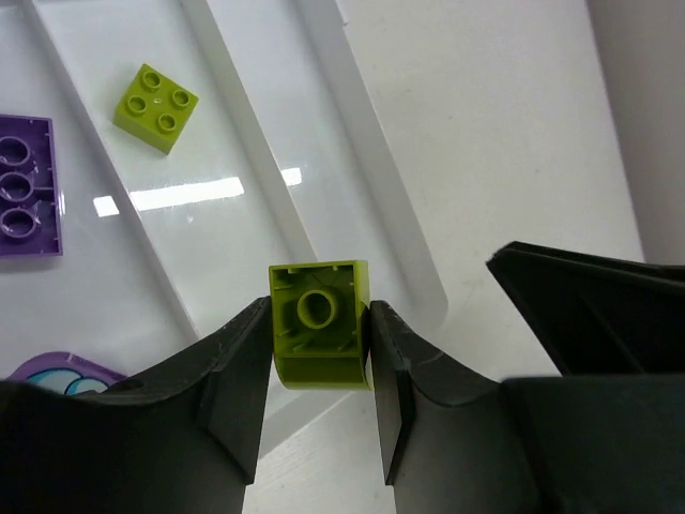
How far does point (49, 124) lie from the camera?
189 mm

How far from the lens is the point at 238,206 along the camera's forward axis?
25.7 cm

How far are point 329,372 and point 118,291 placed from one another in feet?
0.450

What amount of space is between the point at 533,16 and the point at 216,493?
52.8 cm

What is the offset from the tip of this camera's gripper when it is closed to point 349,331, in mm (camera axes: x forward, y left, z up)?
(2, -8, -8)

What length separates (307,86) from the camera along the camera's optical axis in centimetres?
28.8

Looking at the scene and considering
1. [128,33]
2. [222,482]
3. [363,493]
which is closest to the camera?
[222,482]

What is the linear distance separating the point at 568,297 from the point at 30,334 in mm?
246

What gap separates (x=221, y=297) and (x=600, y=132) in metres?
0.489

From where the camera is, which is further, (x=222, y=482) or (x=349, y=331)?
(x=349, y=331)

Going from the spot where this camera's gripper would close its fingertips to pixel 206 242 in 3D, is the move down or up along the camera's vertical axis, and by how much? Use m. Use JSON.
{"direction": "up", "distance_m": 0.028}

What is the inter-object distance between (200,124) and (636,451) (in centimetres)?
26.1

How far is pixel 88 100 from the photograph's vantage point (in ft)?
0.715

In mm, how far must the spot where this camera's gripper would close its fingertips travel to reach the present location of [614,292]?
112

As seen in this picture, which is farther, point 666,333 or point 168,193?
point 168,193

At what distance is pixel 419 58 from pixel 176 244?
253 millimetres

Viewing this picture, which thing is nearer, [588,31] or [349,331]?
[349,331]

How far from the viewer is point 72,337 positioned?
20.9 centimetres

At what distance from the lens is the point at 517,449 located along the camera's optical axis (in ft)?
0.118

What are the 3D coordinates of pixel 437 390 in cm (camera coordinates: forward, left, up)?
(7.0, -1.6, -2.1)

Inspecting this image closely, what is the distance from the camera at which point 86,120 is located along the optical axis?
8.37 inches

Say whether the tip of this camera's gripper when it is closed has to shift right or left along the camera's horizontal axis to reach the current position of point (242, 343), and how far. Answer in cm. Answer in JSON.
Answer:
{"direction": "left", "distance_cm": 1.9}

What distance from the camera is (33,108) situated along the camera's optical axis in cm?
20.6

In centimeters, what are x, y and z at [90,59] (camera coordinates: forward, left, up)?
(22.0, 13.5, 10.8)

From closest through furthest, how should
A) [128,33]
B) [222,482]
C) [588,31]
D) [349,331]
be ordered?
[222,482], [349,331], [128,33], [588,31]

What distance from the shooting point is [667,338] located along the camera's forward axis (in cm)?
15.5

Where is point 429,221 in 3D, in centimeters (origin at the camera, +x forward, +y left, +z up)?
(34.2, -6.9, 3.4)
